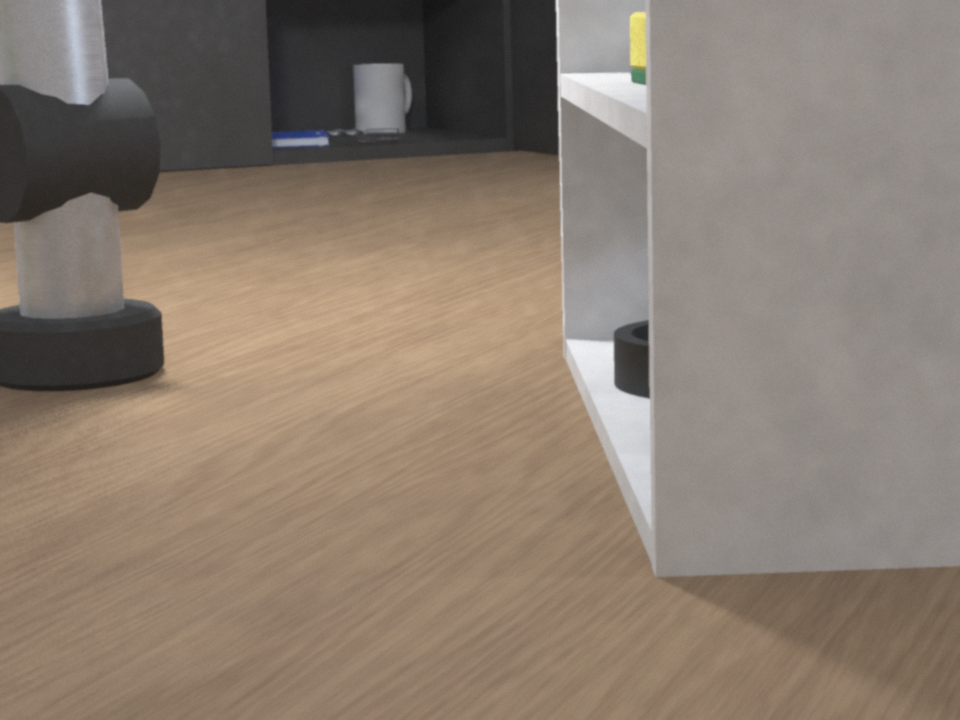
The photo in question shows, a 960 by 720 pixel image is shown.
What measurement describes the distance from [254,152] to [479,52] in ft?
1.22

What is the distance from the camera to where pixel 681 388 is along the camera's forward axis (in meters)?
0.61

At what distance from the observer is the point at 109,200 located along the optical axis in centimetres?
97.1

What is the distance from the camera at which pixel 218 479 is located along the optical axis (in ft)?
2.51

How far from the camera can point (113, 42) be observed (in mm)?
2222

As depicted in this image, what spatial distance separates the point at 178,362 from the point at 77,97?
6.25 inches

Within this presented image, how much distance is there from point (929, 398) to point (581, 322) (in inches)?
15.69

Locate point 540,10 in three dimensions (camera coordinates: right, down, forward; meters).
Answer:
(0.075, -0.435, 2.344)

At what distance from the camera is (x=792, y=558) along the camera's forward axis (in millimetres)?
620

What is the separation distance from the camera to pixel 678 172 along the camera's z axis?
59.5 cm

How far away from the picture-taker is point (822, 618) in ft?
1.88

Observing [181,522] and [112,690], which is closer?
[112,690]

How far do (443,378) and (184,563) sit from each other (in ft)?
1.08

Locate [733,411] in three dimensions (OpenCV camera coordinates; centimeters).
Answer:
(8.2, 1.7, 61.0)

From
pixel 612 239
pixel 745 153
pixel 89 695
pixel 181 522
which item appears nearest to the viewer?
pixel 89 695

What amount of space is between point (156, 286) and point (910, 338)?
800 mm

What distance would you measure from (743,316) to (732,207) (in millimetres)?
35

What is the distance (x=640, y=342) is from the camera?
2.782 ft

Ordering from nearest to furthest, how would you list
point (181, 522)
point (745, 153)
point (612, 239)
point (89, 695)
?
point (89, 695), point (745, 153), point (181, 522), point (612, 239)

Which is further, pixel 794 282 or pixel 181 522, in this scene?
pixel 181 522

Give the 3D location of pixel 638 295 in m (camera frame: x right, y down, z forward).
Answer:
(0.084, -0.034, 0.996)

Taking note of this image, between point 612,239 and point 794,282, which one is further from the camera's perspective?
point 612,239

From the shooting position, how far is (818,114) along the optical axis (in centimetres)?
59.3
